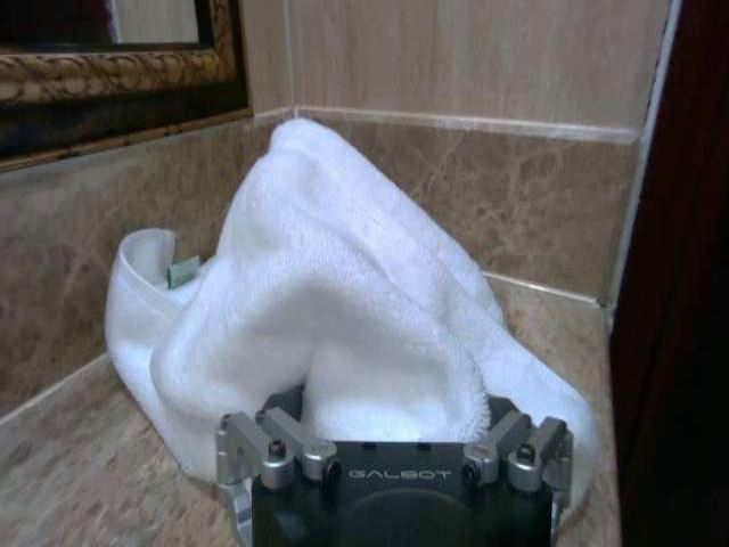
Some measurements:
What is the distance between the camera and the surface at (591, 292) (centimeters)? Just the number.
34.4
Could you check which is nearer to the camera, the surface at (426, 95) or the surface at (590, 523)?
surface at (590, 523)
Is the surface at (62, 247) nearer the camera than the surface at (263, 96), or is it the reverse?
surface at (62, 247)
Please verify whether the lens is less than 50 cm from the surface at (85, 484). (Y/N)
Y
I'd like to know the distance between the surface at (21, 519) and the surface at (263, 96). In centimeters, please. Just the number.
34.2
